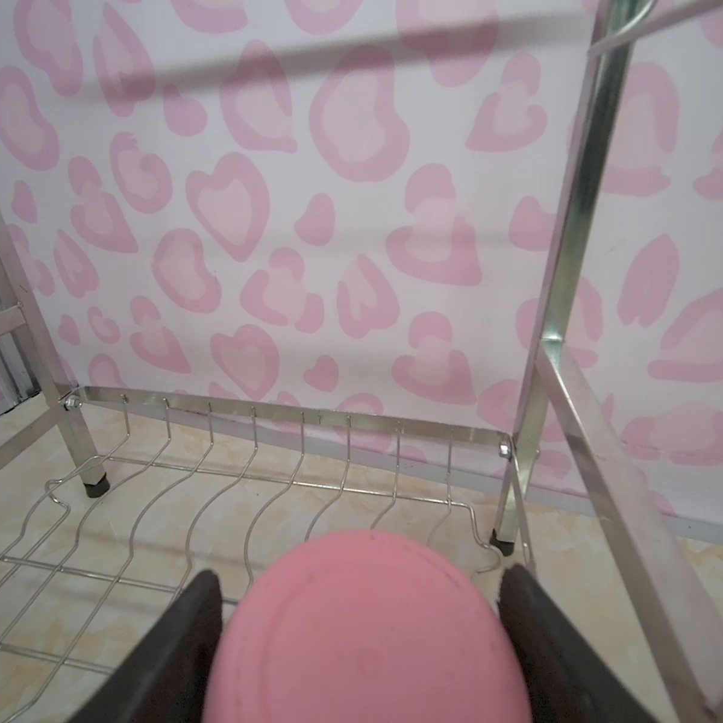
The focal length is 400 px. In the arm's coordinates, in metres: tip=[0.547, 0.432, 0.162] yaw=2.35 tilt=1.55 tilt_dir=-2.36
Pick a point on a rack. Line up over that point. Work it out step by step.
Rack: at (722, 688)
Going straight down, the gripper lands at: (350, 594)
Error right in the image ≈ 0.071 m
Error up in the image ≈ -0.019 m
Image right, in the arm's axes = (cos(yaw), sin(yaw)) = (cos(2.35), sin(2.35)) = (-0.703, 0.711)
Image up, in the arm's axes = (-sin(yaw), cos(yaw)) = (-0.711, -0.703)
Move = error right * image right + error up * image up = 0.071 * (-0.703, 0.711) + (-0.019) * (-0.711, -0.703) = (-0.036, 0.064) m
Target = tip + move = (0.547, 0.432) + (-0.036, 0.064) = (0.511, 0.496) m
Length of the move = sqrt((-0.036)^2 + 0.064^2) = 0.073 m
Lined up already (within 0.02 m)? 0.073 >= 0.02, so no
